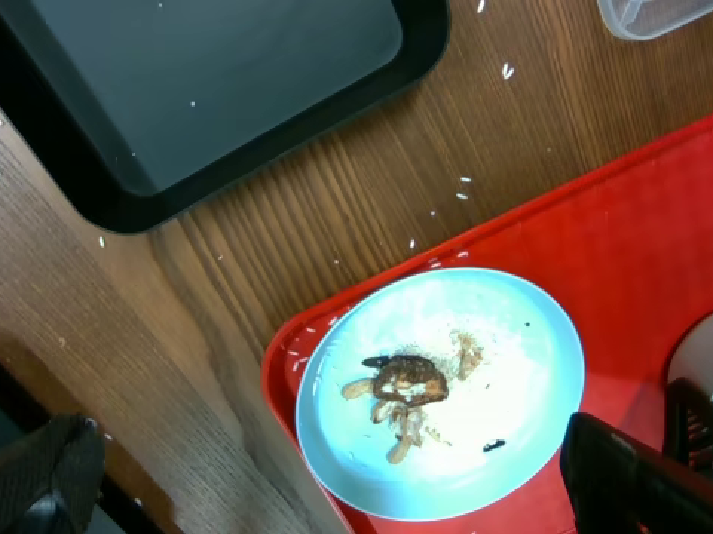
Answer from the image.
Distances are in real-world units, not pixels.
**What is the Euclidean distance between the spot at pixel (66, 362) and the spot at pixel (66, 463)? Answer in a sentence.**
I get 231 mm.

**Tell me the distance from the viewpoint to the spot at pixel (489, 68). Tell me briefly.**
Roughly 261 mm.

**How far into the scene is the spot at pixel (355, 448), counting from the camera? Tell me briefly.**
Estimated at 321 mm.

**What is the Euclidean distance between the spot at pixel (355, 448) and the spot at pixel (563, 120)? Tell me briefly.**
Roughly 239 mm in a straight line.

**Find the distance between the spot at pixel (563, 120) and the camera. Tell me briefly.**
278 mm or so.

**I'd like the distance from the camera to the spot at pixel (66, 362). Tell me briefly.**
276 mm from the camera.

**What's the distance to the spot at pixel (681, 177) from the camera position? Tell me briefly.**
Looks like 302 mm.

